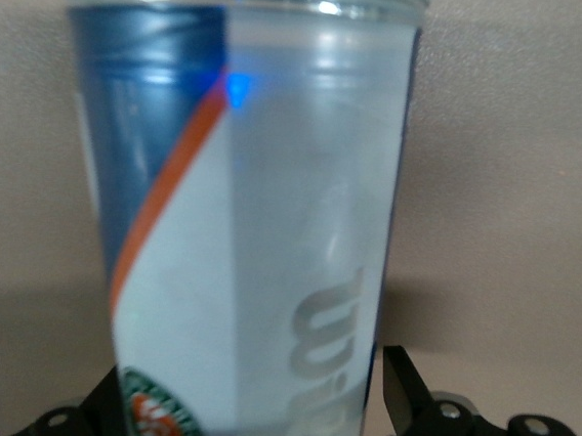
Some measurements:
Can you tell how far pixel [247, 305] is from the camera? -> 3.8 inches
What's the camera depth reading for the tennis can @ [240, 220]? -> 3.6 inches
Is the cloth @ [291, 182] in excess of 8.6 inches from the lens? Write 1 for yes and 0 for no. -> This photo doesn't show any cloth.
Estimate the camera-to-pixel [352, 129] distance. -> 3.9 inches
